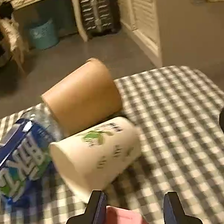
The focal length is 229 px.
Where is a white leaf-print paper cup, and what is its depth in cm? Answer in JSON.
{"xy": [98, 154], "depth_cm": 21.0}
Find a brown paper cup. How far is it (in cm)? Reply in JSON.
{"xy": [80, 102], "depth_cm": 27.7}
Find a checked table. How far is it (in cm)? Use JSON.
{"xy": [218, 176], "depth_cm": 23.4}
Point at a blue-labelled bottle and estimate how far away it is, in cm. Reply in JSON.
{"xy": [17, 161], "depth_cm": 21.9}
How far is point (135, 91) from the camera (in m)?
0.372
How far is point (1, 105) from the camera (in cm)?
151.9
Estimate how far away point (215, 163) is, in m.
0.247
